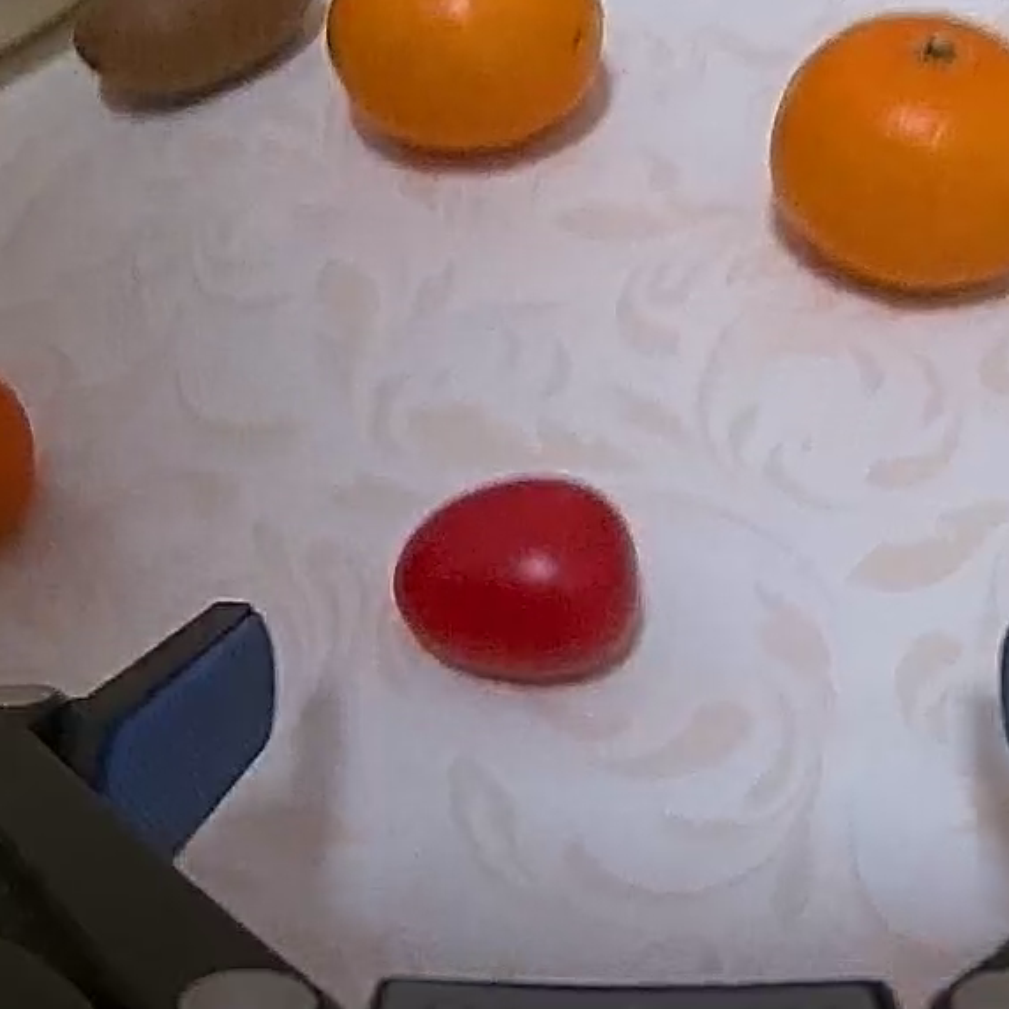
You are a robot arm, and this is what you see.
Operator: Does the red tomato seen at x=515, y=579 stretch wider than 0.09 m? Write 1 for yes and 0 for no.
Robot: 0
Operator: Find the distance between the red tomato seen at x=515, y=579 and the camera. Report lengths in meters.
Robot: About 0.184 m from the camera.
